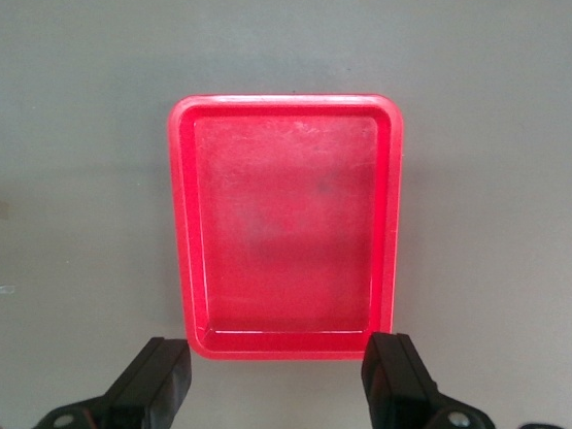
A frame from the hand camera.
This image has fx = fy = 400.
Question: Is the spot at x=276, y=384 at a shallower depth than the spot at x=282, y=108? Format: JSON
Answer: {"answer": false}

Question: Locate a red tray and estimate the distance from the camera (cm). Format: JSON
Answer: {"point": [284, 106], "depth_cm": 45}

